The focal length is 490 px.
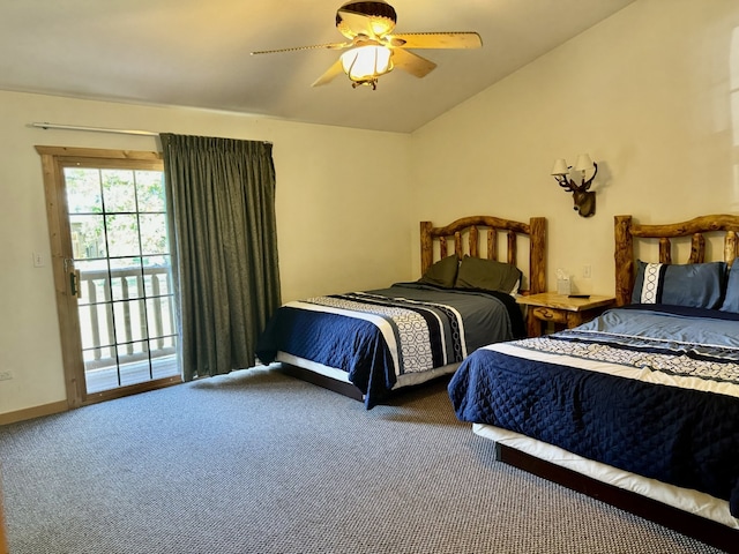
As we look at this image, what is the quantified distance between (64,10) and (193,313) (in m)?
2.33

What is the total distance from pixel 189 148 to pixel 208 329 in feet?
5.15

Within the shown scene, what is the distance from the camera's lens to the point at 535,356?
2555mm

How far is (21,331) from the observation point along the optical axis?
11.9 feet

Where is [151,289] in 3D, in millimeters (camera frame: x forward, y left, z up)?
(4250, 1894, -105)

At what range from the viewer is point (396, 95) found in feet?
15.7

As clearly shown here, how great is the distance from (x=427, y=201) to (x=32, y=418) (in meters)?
4.28

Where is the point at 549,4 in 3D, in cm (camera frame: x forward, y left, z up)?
(356, -131, 199)

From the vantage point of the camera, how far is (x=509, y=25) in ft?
12.5

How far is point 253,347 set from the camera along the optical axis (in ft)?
15.0

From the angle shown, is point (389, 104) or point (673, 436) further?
point (389, 104)

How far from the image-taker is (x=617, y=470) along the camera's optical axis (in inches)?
84.6

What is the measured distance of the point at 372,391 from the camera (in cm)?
344

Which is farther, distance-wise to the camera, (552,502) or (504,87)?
(504,87)

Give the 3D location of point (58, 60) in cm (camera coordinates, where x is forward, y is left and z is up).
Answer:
(330, 210, 146)

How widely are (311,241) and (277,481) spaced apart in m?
2.90

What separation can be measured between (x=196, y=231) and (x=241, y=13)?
1.80m

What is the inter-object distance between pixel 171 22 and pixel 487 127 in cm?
308

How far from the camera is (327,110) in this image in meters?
4.81

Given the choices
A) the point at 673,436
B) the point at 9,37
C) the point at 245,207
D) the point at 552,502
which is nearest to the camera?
the point at 673,436

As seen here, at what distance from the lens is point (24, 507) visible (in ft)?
8.05

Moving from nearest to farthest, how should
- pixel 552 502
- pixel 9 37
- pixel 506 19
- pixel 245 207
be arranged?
pixel 552 502
pixel 9 37
pixel 506 19
pixel 245 207

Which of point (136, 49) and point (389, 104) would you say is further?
point (389, 104)
